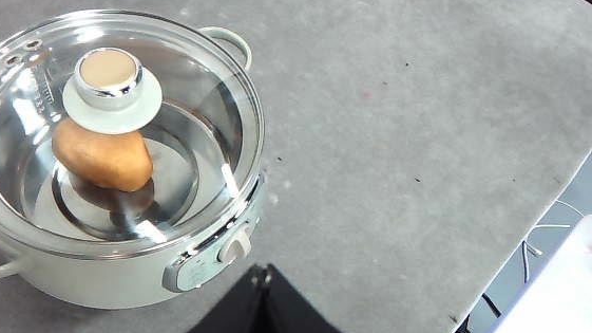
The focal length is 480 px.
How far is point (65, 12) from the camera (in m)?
0.621
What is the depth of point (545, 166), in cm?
59.9
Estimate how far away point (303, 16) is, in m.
0.680
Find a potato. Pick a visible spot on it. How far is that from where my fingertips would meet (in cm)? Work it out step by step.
Where the fingertips would meet: at (261, 280), depth ≈ 13.3 cm
Potato: at (103, 155), depth ≈ 40.2 cm
Ahead = object depth - fingertip depth = 40.2 - 13.3 = 26.9 cm
Right of the fingertips ≈ -13.2 cm
Down from the fingertips ≈ -5.0 cm
Straight-line distance = √(ahead² + right² + down²) = √(26.9² + (-13.2)² + (-5.0)²) = 30.4 cm
